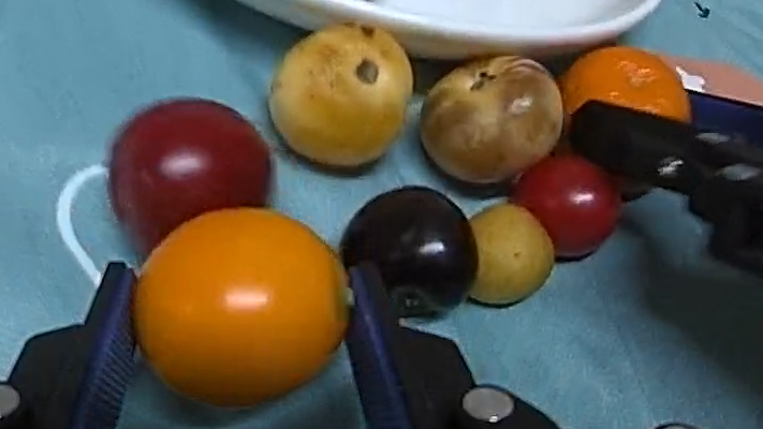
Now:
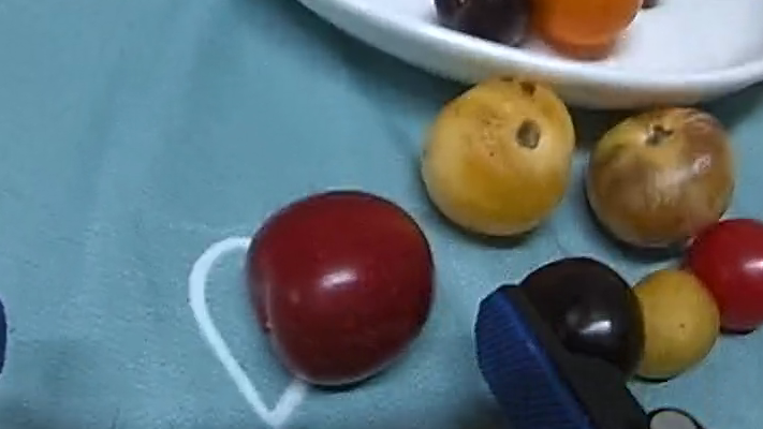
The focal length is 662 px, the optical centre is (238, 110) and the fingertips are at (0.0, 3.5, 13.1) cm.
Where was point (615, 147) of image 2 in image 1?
[442, 91]
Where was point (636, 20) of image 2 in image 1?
out of view
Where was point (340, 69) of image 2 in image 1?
[200, 18]
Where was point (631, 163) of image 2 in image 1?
[453, 105]
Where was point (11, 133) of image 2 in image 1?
out of view
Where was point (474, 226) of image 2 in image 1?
[319, 157]
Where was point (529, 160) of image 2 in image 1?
[367, 93]
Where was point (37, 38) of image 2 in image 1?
out of view
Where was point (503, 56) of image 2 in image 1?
[350, 5]
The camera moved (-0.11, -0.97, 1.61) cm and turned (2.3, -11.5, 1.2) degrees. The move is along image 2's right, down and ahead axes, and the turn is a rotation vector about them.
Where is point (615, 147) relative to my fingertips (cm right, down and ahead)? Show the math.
In image 1: (442, 91)
Lens distortion: too large to triangulate
Depth by eye ≈ 14.6 cm
Right of the camera ≈ 9.4 cm
Down from the camera ≈ 0.9 cm
Offset = (right, down, depth) − fingertips = (9.4, 0.9, 14.6) − (0.0, 3.5, 13.1) = (9.4, -2.6, 1.5) cm
Would the fingertips close on that exact spot? no
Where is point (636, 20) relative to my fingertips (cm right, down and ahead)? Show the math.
In image 1: out of view, so can't triangulate
Depth by eye ≈ 20.6 cm
Right of the camera ≈ 14.4 cm
Down from the camera ≈ -3.2 cm
Offset = (right, down, depth) − fingertips = (14.4, -3.2, 20.6) − (0.0, 3.5, 13.1) = (14.4, -6.7, 7.5) cm
Would the fingertips close on that exact spot? no
